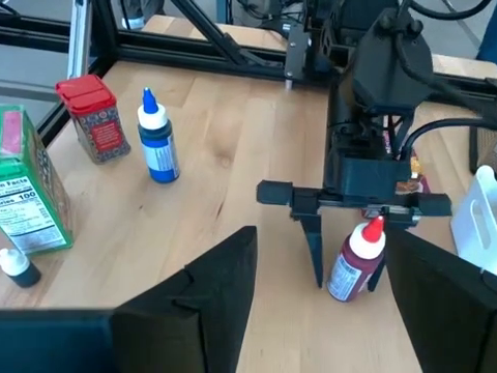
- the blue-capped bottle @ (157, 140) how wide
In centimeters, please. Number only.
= 3.3
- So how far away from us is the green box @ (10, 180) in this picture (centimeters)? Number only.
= 25.7
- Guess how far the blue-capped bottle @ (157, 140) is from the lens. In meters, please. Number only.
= 0.356
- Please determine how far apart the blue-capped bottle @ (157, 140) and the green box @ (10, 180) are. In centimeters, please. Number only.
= 13.1
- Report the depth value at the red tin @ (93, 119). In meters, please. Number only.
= 0.370
